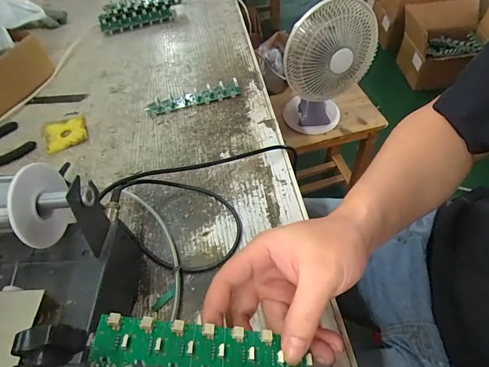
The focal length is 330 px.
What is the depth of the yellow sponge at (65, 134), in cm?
47.5
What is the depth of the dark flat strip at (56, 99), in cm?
52.8
